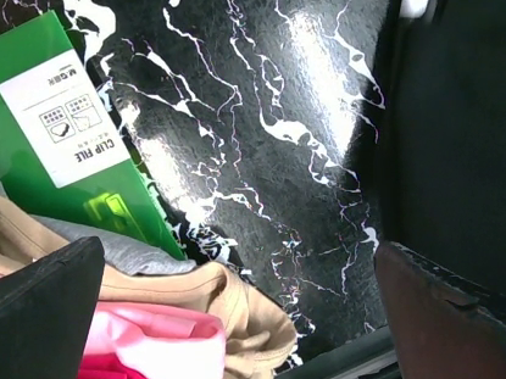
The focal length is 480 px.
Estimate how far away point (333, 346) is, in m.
0.37
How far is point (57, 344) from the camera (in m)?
0.11
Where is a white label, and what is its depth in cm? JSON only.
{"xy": [55, 105], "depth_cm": 28.2}
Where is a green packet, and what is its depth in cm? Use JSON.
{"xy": [12, 113], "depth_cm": 28.5}
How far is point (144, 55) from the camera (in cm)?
29.0
